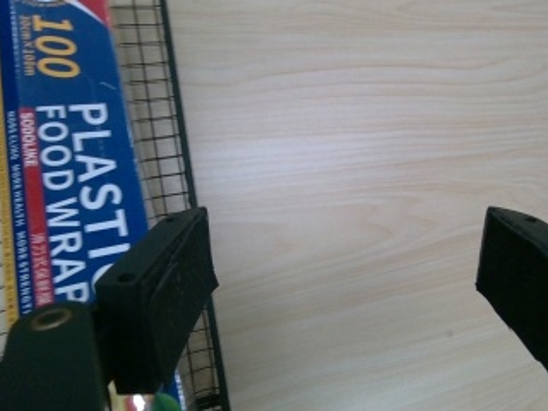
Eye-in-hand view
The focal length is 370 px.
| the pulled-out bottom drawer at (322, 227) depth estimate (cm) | Not in view |
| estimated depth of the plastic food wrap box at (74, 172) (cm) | 15 |
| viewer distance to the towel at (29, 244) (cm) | Not in this picture |
